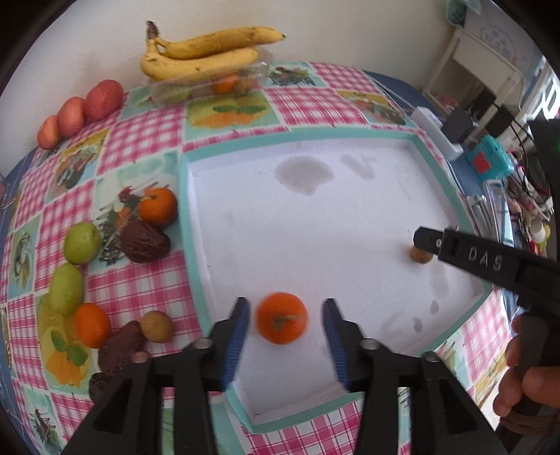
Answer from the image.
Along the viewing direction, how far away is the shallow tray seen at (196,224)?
16.9 cm

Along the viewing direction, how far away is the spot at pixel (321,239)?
18.0 cm

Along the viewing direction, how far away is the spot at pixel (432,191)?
22.3 cm

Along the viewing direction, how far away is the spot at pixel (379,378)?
5.4 cm

